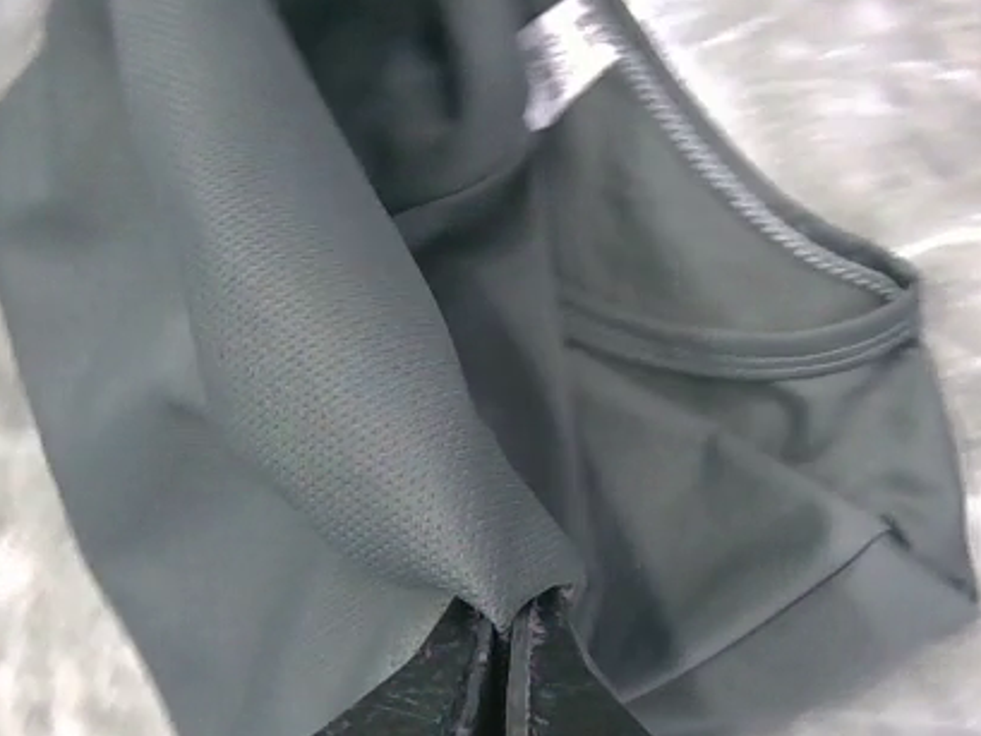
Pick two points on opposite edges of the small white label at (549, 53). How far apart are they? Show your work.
Real size ≈ 2.2 cm
Opposite edges: (527, 25), (580, 93)
Apparent size = √((580 − 527)² + (93 − 25)²) = 86 px
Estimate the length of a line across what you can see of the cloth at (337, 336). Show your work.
Real size ≈ 23.5 cm
Opposite edges: (14, 338), (918, 333)
Apparent size = √((918 − 14)² + (338 − 333)²) = 904 px
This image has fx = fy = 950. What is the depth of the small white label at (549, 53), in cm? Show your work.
Depth = focal length × real size / apparent size = 950 × 2.2 / 86 = 24.3 cm
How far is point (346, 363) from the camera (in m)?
0.137
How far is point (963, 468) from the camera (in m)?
0.220
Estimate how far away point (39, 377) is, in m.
0.251
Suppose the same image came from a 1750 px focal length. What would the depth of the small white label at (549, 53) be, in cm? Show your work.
Depth = focal length × real size / apparent size = 1750 × 2.2 / 86 = 44.8 cm
